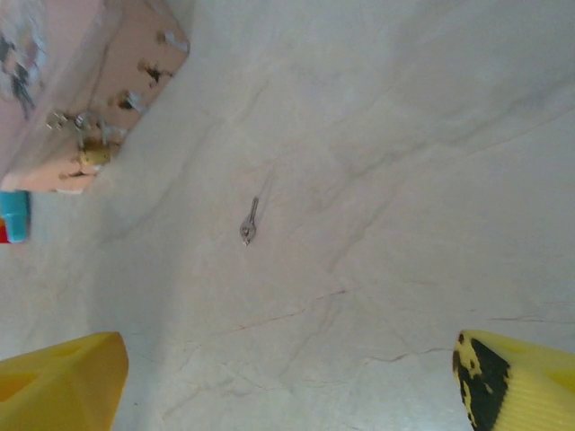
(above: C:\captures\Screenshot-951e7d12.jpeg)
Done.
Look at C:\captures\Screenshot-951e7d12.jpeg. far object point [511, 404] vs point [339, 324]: point [339, 324]
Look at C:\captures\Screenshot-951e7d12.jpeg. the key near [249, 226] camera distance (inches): 11.5
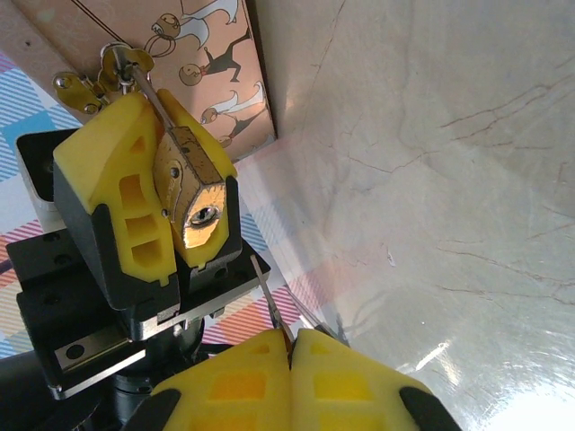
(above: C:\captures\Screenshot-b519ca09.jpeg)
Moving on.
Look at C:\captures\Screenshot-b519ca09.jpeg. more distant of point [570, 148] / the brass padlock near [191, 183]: brass padlock near [191, 183]
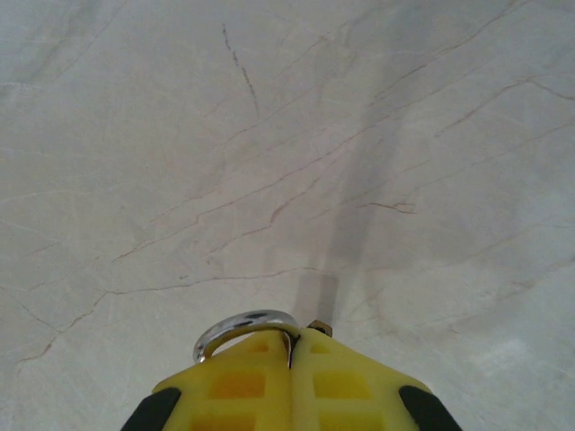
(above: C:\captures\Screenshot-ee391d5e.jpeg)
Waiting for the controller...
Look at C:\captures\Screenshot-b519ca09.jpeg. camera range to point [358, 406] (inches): 2.3
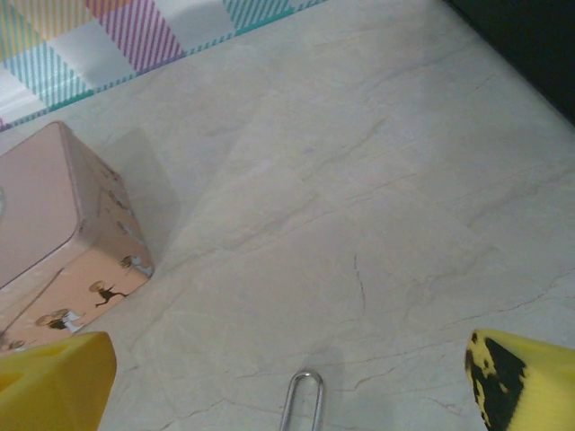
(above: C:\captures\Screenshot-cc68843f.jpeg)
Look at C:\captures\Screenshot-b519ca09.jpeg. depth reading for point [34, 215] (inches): 25.8
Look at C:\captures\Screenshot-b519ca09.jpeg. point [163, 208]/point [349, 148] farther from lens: point [349, 148]
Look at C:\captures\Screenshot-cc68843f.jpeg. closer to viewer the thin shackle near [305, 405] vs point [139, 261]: thin shackle near [305, 405]
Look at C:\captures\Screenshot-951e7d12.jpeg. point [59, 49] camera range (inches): 11.8
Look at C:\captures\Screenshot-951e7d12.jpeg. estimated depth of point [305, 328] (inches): 10.3
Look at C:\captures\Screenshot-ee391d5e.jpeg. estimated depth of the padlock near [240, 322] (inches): 3.5
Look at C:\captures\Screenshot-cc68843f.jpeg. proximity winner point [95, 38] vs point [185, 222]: point [185, 222]
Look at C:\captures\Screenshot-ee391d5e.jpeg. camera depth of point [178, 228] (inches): 6.4
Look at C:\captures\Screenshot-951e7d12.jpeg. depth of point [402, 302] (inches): 8.8
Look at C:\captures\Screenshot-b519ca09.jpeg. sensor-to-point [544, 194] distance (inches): 3.0
